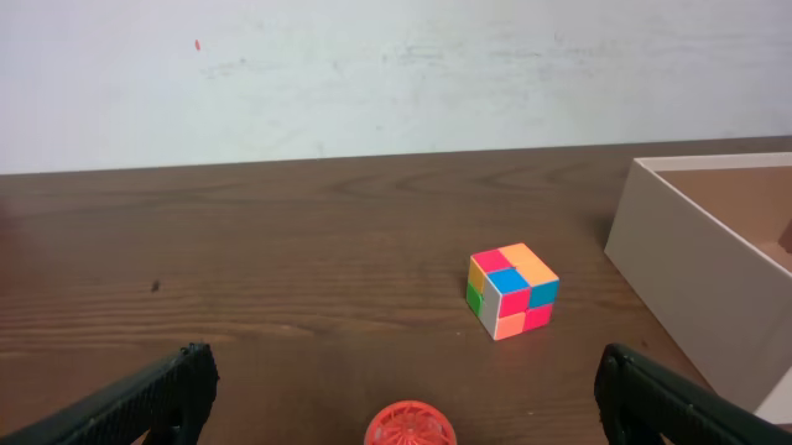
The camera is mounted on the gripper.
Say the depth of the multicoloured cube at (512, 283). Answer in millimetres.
About 291 mm.
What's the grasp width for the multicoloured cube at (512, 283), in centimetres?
roughly 7.6 cm
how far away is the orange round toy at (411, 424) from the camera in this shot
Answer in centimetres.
22.9 cm or so.
